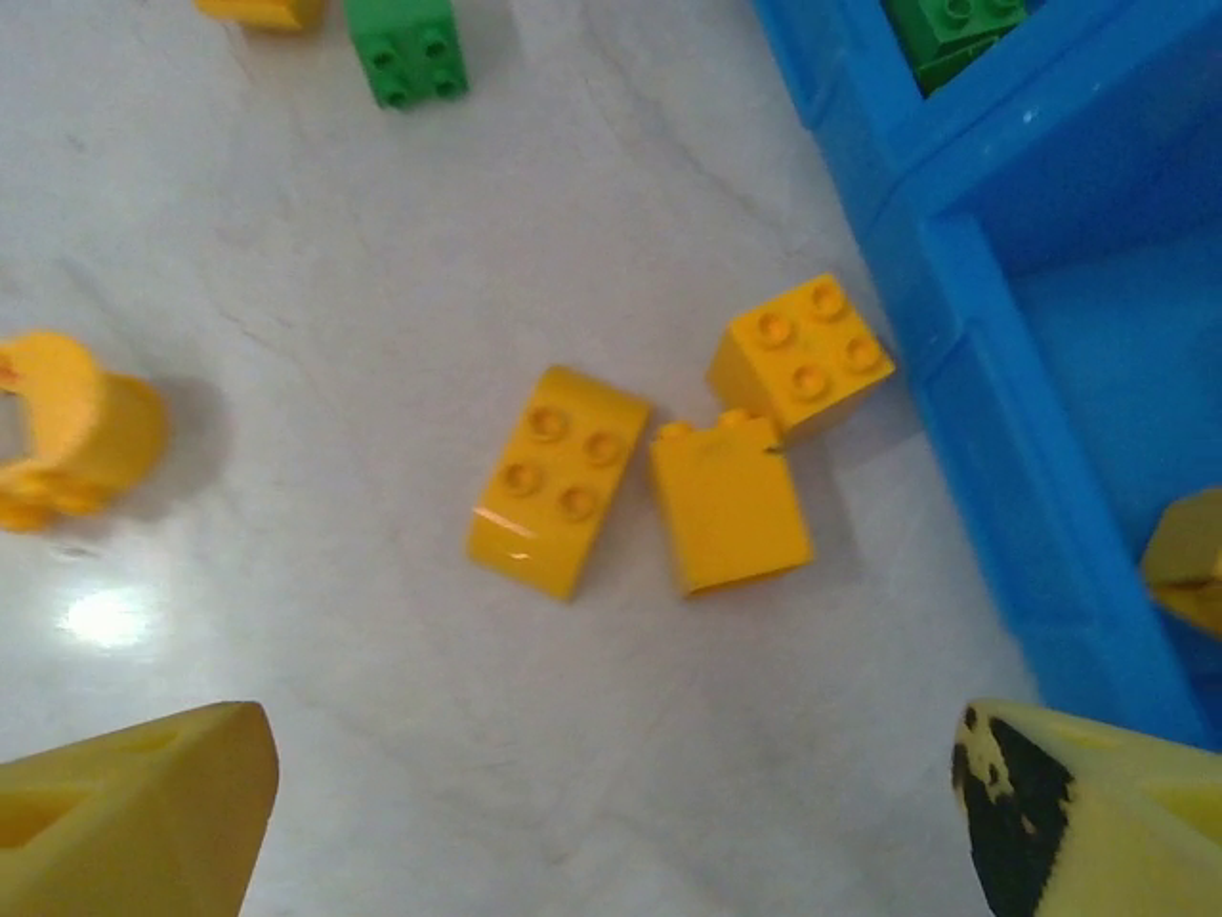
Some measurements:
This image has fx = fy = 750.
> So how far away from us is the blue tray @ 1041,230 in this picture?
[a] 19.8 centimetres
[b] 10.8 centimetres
[a] 19.8 centimetres
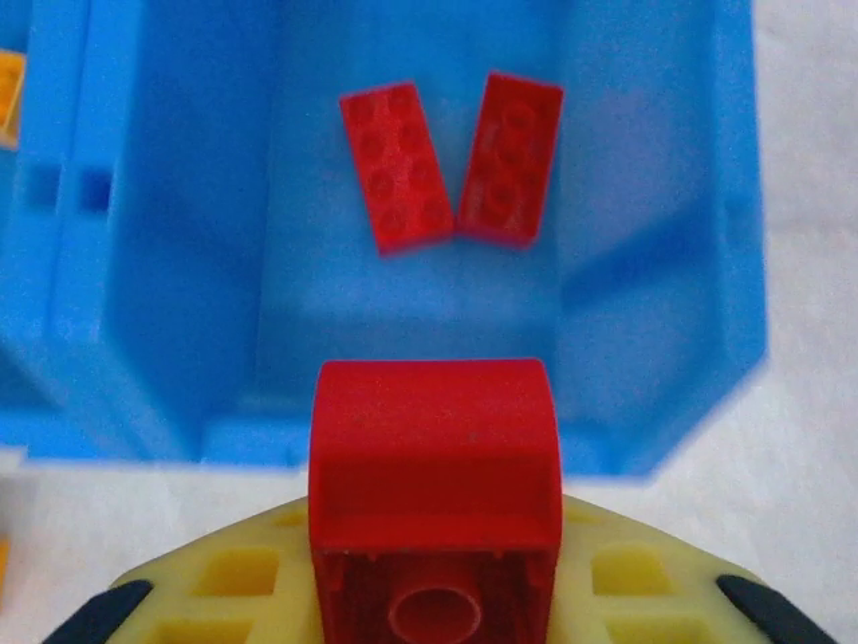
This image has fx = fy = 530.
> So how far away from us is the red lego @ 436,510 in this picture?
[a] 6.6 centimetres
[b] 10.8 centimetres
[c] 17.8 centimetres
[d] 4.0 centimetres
[a] 6.6 centimetres
